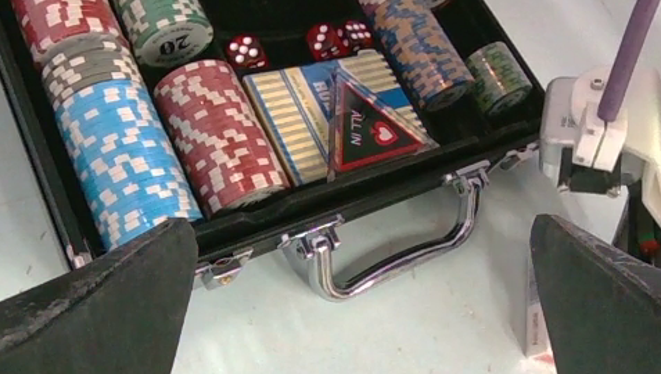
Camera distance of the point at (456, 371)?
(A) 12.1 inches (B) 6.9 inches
A

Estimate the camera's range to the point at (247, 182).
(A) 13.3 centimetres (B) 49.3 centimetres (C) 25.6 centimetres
C

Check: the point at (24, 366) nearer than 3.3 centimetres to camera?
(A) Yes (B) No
B

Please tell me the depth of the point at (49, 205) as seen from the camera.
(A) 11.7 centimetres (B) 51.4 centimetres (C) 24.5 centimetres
C

